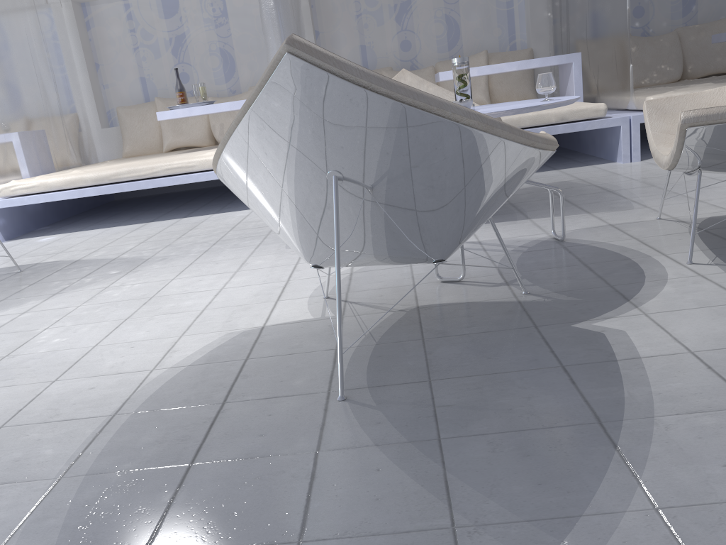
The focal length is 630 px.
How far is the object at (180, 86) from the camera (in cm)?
507.6
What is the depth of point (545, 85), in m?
2.105
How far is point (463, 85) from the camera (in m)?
2.244
